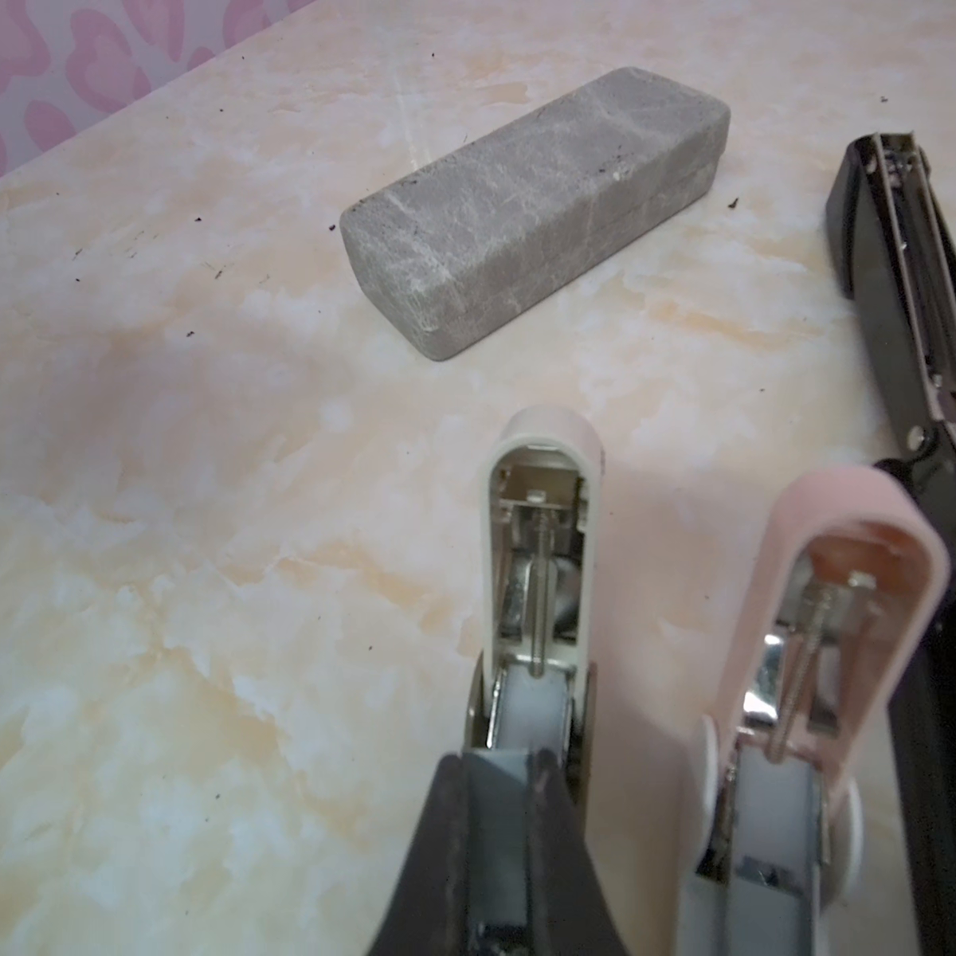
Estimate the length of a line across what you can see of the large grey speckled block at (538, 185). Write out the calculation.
True span ≈ 6.9 cm
Edge pixels: (506, 125), (584, 271)
Span in pixels = √((584 - 506)² + (271 - 125)²) = 166 px
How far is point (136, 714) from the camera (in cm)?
14.9
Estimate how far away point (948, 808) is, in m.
0.110
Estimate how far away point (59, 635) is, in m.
0.164
